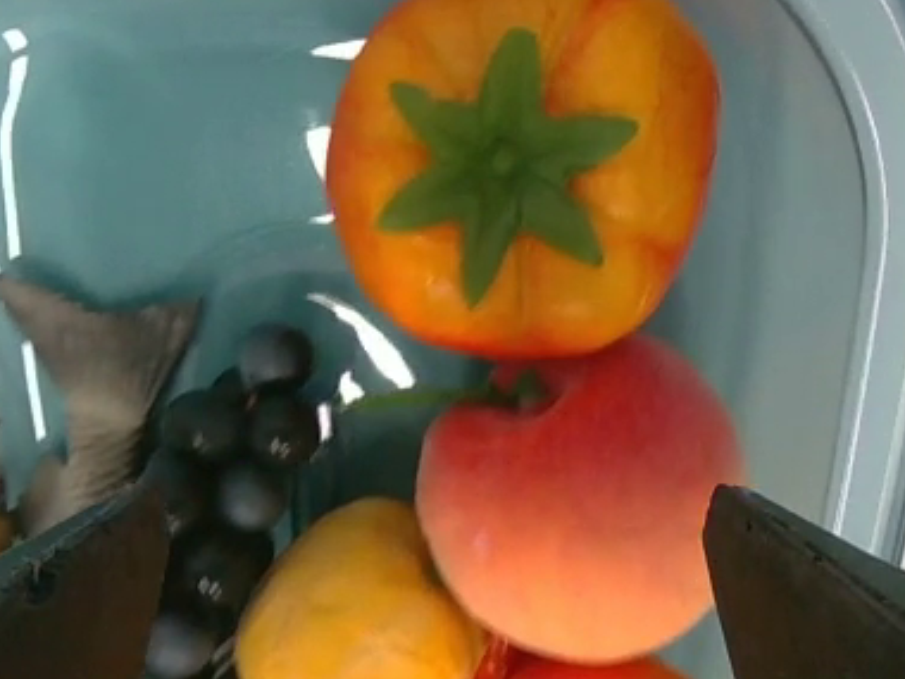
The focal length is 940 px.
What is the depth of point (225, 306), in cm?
24.3
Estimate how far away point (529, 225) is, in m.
0.164
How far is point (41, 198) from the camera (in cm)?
24.0
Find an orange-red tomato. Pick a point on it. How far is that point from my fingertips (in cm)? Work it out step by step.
Where the fingertips would meet: at (434, 500), depth ≈ 14.9 cm
Orange-red tomato: at (539, 84), depth ≈ 15.6 cm
Forward = object depth − fingertip depth = 15.6 − 14.9 = 0.7 cm
Right of the fingertips ≈ 1.7 cm
Down from the fingertips ≈ -6.9 cm
Total distance = √(forward² + right² + down²) = √(0.7² + 1.7² + (-6.9)²) = 7.1 cm
